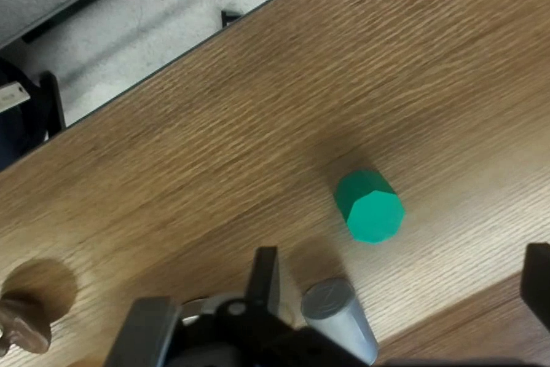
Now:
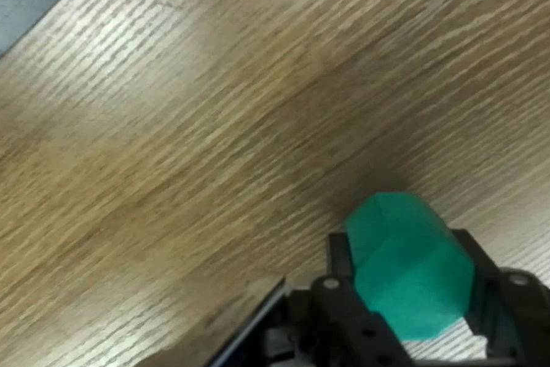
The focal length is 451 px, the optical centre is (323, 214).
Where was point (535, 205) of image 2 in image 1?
[445, 190]
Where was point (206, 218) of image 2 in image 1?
[256, 182]
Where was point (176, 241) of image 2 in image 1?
[235, 195]
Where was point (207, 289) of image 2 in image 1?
[249, 226]
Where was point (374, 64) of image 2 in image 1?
[367, 104]
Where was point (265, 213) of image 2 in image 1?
[292, 182]
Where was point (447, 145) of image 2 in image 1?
[400, 152]
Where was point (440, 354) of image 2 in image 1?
[382, 276]
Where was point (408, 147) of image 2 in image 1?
[379, 151]
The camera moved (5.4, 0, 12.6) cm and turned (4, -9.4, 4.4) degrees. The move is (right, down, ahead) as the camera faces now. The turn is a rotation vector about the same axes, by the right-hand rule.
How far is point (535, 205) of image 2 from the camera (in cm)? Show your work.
Match in image 1: (445, 190)
Lens distortion: small
With the camera's turn undone = (445, 190) rotated by (-4, 9.4, -4.4) degrees = (527, 208)
Disparity in x = 527 - 535 = -8 px, too small to triangulate
Estimated depth ≈ 19.3 cm
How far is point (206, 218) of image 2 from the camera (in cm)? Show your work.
Match in image 1: (256, 182)
Lens distortion: small
With the camera's turn undone = (256, 182) rotated by (-4, 9.4, -4.4) degrees = (329, 216)
Disparity in x = 329 - 206 = 123 px
Pixels from centre = 329 - 323 = 6 px
Depth = (focal length × move right - pixels from centre × move ahead) / disparity = (451 × 5.4 - 6 × 12.6) / 123 = (2435.4 - 75.6) / 123 = 2359.8 / 123 = 19.2 cm
